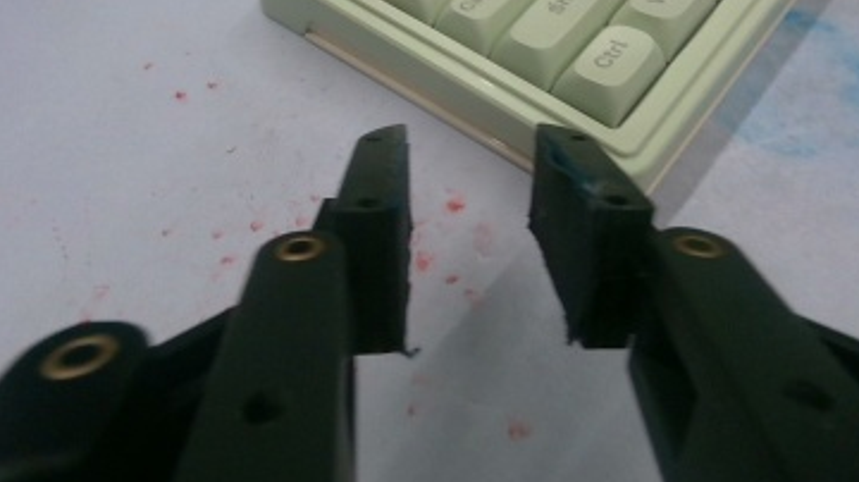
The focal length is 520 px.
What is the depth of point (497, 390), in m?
0.119
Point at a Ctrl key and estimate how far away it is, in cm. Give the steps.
Location: (616, 65)
Opposite edges: (581, 112), (642, 32)
Span in the image = √((642 - 581)² + (112 - 32)²) = 101 px
Actual span ≈ 2.3 cm
Distance = focal length · actual span / span in the image = 520 · 2.3 / 101 = 11.8 cm
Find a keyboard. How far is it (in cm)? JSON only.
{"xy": [578, 22], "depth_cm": 12.4}
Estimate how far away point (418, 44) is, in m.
0.138
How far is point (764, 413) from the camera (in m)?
0.050
